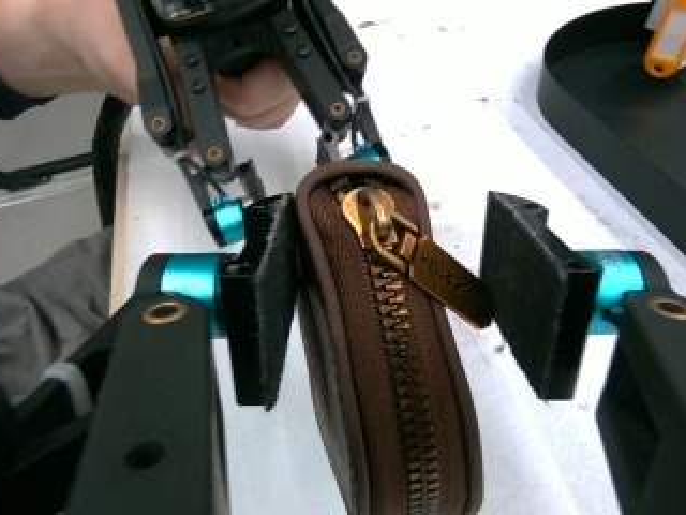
What depth does the camera see the small brown zip pouch at x=382, y=355 at?
[1] 45 millimetres
[2] 411 millimetres
[3] 94 millimetres
[4] 197 millimetres
[3]
Tell me how far it is between the small brown zip pouch at x=382, y=355 and the spot at pixel x=346, y=342.
8 millimetres
I need to know: is the spot at pixel x=631, y=314 nearer the camera than the spot at pixel x=560, y=155 is?
[1] No
[2] Yes
[2]
